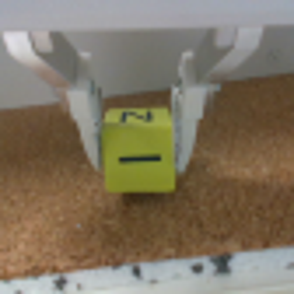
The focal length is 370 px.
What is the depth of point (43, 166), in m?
0.231
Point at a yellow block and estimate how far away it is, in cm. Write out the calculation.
Location: (138, 141)
Edge pixels: (103, 150), (173, 150)
Apparent span = 173 - 103 = 70 px
Real span: about 3.3 cm
Depth = focal length * real span / apparent span = 370 * 3.3 / 70 = 17.4 cm
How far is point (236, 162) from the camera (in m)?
0.207
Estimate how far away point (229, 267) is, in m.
0.141
